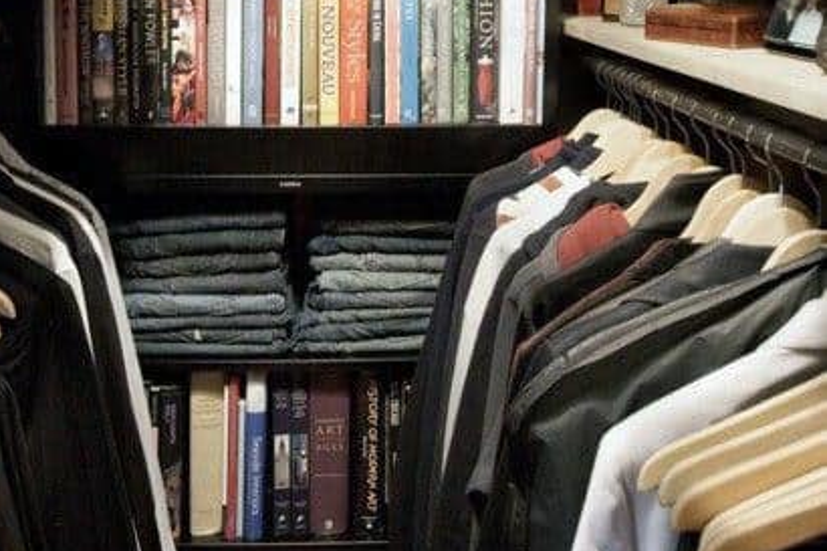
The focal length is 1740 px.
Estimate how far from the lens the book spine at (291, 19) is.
252.5 cm
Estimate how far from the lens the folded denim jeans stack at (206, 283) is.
255.8 cm
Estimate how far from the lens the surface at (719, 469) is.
155.0 cm
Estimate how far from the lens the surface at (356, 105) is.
253.7 cm
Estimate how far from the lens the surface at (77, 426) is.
207.8 cm
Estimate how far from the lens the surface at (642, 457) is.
161.3 cm
